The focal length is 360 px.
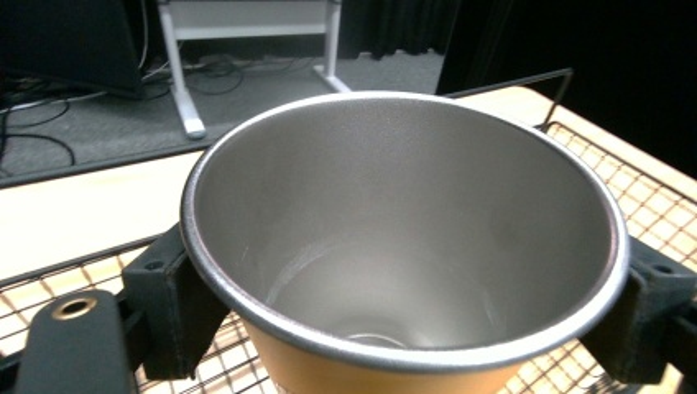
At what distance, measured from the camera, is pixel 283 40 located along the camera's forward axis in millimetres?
2024

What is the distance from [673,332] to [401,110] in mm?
71

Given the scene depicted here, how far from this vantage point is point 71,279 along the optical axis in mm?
217

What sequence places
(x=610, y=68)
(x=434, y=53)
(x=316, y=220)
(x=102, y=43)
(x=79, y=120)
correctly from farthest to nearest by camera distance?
(x=434, y=53)
(x=79, y=120)
(x=102, y=43)
(x=610, y=68)
(x=316, y=220)

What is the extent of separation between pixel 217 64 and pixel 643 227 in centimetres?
195.4

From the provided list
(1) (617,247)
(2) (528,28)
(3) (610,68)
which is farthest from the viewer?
(2) (528,28)

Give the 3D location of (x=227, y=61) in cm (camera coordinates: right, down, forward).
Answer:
(-64.0, -72.6, 190.5)

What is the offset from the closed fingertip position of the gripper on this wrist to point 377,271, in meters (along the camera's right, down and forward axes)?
(0.001, 0.022, 0.024)

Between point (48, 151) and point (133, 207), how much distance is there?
4.389 feet

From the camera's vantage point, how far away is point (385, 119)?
0.095 meters

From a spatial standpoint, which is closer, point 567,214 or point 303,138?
point 567,214

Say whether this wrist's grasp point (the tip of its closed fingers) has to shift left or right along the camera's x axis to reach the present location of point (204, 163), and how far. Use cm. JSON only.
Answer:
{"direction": "left", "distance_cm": 3.8}

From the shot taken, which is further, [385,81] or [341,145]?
[385,81]

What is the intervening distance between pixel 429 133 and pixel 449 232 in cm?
3.1

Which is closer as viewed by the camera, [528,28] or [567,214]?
[567,214]

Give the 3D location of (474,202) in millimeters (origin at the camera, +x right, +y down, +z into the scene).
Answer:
(34, 2, 95)

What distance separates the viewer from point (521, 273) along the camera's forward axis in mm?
84

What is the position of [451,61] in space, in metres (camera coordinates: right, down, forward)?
(0.409, -0.530, 1.391)

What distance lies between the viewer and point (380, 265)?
13.4 cm

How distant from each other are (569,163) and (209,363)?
0.195 meters

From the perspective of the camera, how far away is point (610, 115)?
1.112 meters

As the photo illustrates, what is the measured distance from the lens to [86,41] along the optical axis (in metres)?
1.218

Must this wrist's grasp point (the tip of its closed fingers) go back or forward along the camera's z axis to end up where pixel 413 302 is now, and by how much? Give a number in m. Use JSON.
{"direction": "forward", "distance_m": 0.025}

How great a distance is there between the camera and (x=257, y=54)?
201.8 cm

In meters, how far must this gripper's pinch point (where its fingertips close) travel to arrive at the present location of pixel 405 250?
0.020

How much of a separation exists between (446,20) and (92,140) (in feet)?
6.890

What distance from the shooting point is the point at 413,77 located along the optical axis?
2065mm
